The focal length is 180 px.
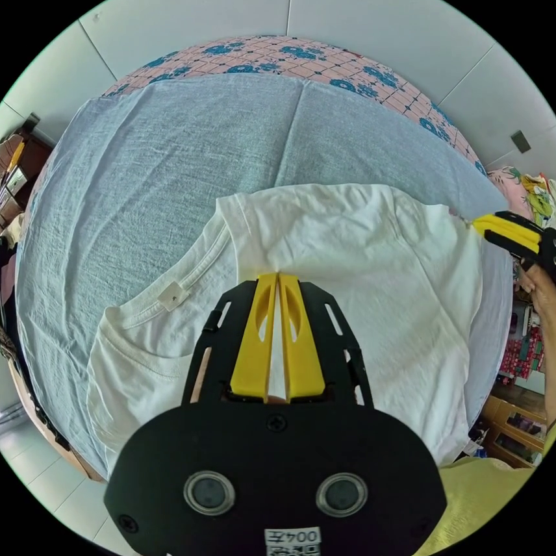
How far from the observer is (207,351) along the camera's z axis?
7.1 cm

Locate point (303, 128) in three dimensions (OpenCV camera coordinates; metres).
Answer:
(0.041, -0.242, 0.239)

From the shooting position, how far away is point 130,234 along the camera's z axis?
222mm

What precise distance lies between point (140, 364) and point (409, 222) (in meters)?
0.473

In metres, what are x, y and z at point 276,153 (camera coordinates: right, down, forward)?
(-0.002, -0.184, 0.235)

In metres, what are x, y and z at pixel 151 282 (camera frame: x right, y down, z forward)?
(-0.179, 0.006, 0.221)

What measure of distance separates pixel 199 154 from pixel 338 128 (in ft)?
0.768

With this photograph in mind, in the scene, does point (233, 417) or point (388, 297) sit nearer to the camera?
point (233, 417)

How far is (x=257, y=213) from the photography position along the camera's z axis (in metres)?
0.222

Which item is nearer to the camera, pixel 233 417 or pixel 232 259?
pixel 233 417

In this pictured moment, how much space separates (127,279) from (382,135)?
1.638 ft

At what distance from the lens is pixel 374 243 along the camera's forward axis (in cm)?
23.5

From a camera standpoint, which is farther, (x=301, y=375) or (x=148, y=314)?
(x=148, y=314)

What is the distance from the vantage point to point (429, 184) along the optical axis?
0.244 m

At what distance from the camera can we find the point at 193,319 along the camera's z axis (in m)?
0.220

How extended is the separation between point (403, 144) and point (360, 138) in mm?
103

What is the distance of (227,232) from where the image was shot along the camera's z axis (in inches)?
8.76

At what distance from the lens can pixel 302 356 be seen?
0.236 ft

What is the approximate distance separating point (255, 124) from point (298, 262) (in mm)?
238

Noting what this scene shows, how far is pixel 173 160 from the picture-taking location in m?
0.229
